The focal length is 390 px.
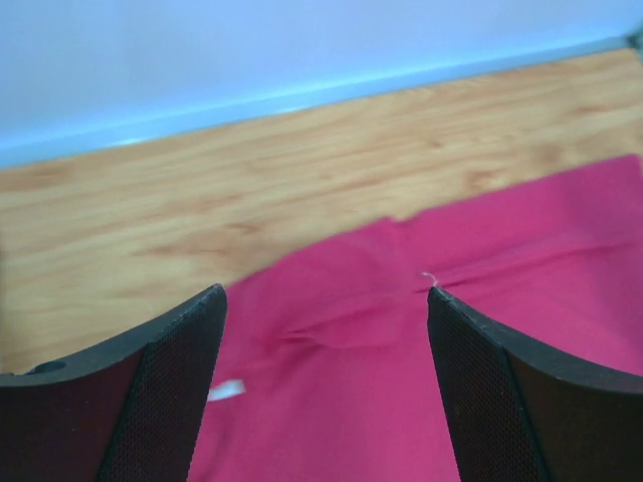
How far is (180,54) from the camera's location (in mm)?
389

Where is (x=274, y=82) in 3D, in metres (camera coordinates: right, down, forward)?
(-0.064, -0.192, 0.465)

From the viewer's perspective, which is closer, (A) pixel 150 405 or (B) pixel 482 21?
(A) pixel 150 405

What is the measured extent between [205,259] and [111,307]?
97 mm

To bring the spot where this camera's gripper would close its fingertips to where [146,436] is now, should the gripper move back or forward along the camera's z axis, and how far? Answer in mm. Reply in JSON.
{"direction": "back", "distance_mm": 65}

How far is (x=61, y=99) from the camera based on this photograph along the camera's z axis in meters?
0.390

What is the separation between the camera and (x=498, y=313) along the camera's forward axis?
0.413 m

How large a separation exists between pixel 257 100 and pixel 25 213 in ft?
0.908

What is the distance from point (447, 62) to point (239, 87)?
28.8 cm

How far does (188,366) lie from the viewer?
109 millimetres

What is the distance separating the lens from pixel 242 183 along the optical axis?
1.422 ft

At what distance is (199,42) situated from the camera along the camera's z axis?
384mm

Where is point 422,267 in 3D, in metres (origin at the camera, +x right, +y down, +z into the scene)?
(0.099, 0.025, 0.411)

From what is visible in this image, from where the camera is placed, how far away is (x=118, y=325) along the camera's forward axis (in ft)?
1.190

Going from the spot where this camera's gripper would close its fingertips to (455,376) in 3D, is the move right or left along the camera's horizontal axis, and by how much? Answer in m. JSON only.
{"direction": "right", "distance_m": 0.039}

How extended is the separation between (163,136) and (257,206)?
0.140m

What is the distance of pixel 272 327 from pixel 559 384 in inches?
12.30

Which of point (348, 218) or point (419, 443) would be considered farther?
point (348, 218)

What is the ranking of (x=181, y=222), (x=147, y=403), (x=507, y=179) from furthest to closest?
(x=507, y=179) → (x=181, y=222) → (x=147, y=403)

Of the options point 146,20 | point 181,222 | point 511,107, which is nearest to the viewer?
point 146,20

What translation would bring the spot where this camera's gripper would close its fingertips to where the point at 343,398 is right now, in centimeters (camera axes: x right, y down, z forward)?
(1.5, 12.1, 20.8)

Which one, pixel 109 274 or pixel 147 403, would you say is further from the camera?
pixel 109 274

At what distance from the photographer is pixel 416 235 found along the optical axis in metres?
0.427

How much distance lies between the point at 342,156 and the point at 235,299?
0.210 meters

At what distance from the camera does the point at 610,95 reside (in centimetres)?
56.1

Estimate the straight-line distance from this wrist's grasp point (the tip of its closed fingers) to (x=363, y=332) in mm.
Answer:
233

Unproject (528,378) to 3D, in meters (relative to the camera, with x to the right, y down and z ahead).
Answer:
(0.038, 0.025, 0.074)
